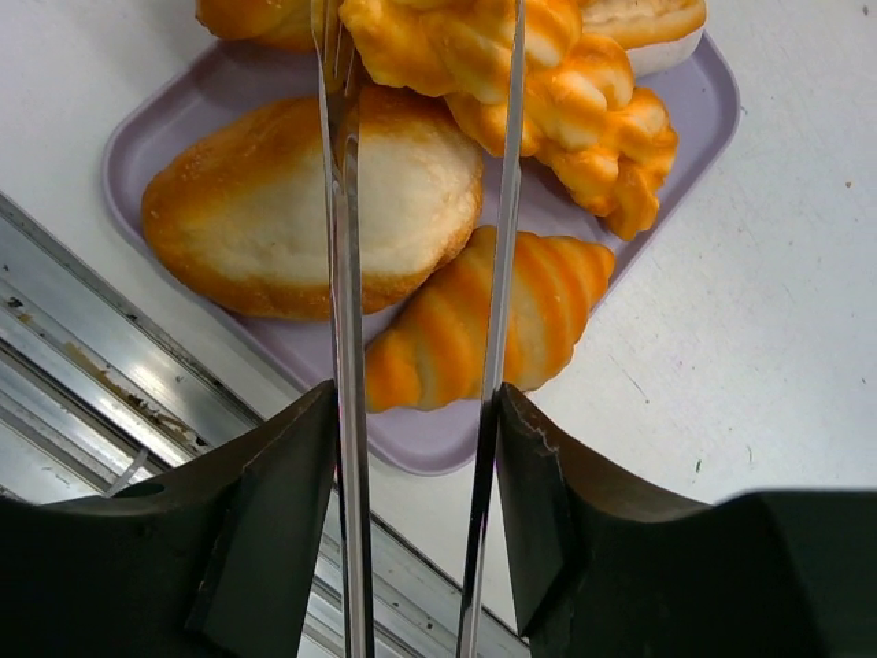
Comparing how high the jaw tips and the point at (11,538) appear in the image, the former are higher.
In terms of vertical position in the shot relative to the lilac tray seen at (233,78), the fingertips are further down.
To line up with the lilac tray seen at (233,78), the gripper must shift left.
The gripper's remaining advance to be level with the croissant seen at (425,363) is 2.5 inches.
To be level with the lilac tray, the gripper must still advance 6.3 inches.
